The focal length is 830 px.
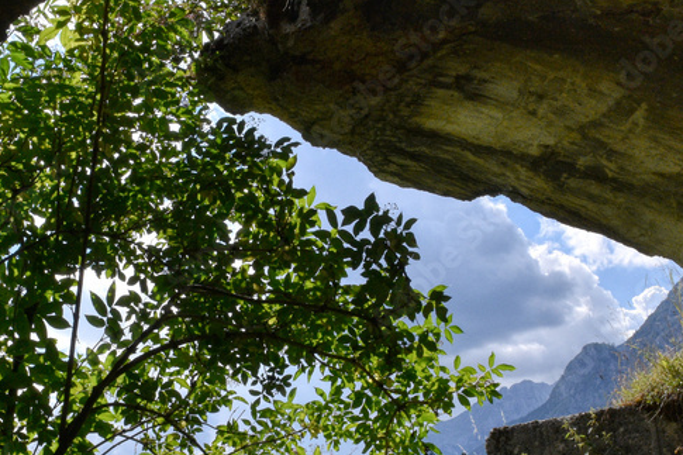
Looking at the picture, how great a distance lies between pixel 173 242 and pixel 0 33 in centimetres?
89

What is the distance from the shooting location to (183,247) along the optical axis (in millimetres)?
2917

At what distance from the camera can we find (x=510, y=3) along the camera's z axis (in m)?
4.07

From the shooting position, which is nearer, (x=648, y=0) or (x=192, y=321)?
(x=192, y=321)

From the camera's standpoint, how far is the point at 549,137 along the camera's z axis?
474 centimetres

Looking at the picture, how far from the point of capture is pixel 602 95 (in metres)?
4.37

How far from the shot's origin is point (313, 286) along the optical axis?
2.92 meters

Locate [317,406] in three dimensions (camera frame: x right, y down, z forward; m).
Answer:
(-0.09, 0.68, 3.13)

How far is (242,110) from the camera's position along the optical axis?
5297 millimetres

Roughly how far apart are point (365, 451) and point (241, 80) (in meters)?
2.64

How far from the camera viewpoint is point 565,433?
8.14 meters

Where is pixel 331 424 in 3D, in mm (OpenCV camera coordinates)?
(-40, 749, 3112)

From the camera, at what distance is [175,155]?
3.12 meters

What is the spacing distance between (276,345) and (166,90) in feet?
3.47

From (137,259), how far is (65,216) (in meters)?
0.29

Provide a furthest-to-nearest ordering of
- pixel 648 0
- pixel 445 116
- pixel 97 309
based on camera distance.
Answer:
pixel 445 116 > pixel 648 0 > pixel 97 309

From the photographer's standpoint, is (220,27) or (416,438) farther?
(220,27)

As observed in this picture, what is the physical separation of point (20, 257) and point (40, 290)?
0.18 m

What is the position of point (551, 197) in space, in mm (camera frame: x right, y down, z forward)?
(1306, -175, 5336)

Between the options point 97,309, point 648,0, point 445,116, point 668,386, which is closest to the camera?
point 97,309

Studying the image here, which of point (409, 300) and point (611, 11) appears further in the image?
point (611, 11)

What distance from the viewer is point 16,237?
2503 mm

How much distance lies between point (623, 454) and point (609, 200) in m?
3.64
